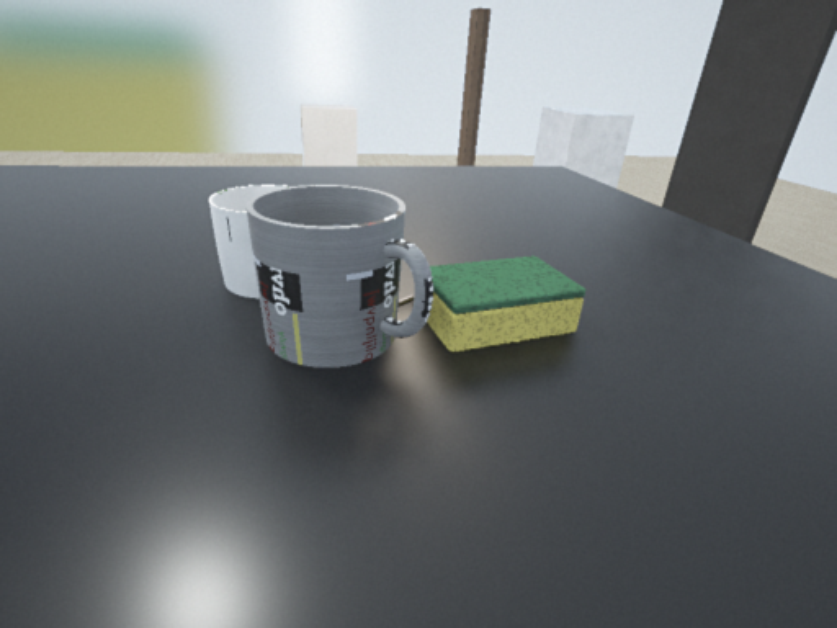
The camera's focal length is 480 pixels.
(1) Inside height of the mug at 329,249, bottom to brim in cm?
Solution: 8.2 cm
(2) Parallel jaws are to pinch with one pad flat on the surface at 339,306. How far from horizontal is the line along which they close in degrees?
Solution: 2°
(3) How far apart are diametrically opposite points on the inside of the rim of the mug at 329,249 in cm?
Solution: 8.1 cm
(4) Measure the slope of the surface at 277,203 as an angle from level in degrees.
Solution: 89°
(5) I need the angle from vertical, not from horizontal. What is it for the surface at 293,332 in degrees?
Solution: 2°
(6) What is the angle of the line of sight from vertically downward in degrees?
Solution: 62°
